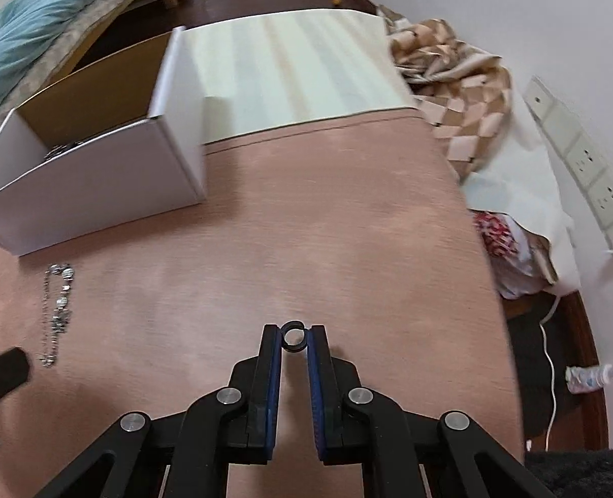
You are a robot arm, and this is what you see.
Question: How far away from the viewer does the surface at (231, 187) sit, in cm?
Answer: approx. 18.9 centimeters

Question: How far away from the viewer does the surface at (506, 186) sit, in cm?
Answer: approx. 49.6 centimeters

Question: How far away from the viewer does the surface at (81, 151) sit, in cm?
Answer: approx. 12.1 centimeters

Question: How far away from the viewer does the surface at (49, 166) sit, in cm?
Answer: approx. 11.9 centimeters

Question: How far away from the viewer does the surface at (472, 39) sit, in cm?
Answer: approx. 63.9 centimeters

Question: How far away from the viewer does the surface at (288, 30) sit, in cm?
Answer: approx. 29.0 centimeters

